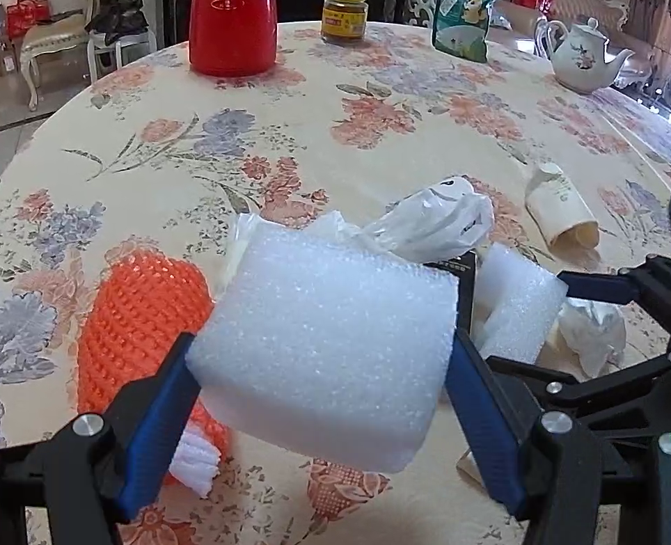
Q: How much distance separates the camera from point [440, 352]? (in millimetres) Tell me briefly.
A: Point [440, 352] has a depth from the camera of 108mm.
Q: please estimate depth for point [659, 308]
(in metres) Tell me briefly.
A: From where the picture was taken, point [659, 308] is about 0.193m away.
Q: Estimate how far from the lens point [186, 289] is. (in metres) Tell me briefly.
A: Point [186, 289] sits 0.220m from the camera.
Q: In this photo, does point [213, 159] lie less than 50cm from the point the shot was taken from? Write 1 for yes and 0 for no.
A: 1
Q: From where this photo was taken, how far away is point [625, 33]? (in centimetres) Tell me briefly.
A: The estimated depth of point [625, 33] from the camera is 386.7cm.
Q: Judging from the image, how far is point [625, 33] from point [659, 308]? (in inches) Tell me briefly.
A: Point [659, 308] lies at a distance from point [625, 33] of about 231.3in.
